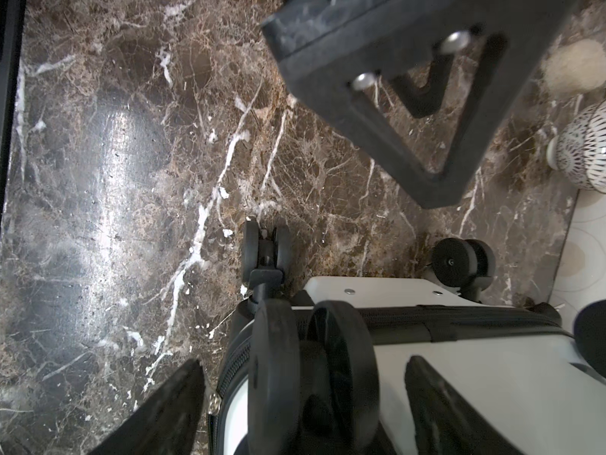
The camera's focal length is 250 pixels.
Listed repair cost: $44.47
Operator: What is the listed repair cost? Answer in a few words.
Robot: $44.47
Operator: Give the 3D distance separating the surface at [253, 159] and the black zippers at [392, 319]. Answer in inches.
Robot: 8
Operator: What's the difference between how far the surface at [242, 92] is and how far the surface at [396, 55] is from the camera? Answer in inches.
Robot: 8
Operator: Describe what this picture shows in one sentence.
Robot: A white suitcase with black wheels and trim is on a brown marble-patterned surface, with black gripper parts in the foreground and a patterned white object at the right.
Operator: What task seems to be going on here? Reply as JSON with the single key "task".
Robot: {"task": "handling a wheeled suitcase"}
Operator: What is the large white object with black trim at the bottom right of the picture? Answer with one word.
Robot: Suitcase
Operator: The black zippers at [392, 319] nearer to the lens than the surface at [72, 141]? True or false?
Robot: True.
